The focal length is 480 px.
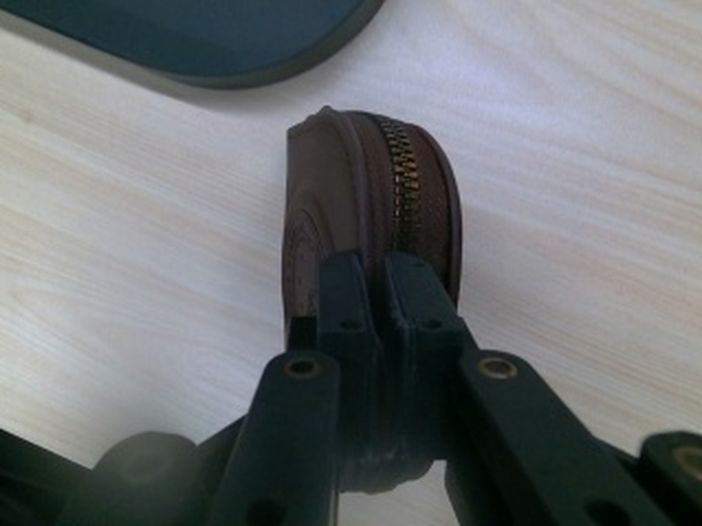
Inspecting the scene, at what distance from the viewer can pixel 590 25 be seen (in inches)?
7.26

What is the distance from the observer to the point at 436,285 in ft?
0.311

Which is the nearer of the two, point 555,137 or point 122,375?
point 555,137

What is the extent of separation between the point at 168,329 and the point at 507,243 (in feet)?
0.505

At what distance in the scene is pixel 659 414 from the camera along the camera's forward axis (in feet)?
0.695

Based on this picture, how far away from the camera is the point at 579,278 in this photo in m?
0.203

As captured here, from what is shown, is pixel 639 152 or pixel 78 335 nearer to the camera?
pixel 639 152

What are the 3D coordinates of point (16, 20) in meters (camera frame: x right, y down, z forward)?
(-0.142, -0.103, 0.194)

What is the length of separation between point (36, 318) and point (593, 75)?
0.863ft

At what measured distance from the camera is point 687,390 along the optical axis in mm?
209

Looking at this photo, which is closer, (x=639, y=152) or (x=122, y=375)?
(x=639, y=152)

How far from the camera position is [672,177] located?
0.193 metres

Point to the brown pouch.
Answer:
(317, 232)

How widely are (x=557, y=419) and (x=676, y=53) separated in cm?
18.4

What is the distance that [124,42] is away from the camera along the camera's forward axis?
19.1cm

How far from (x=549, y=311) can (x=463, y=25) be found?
0.121 metres

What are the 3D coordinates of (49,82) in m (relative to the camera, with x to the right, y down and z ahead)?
(-0.130, -0.078, 0.198)

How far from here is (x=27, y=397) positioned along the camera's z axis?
22.5 cm
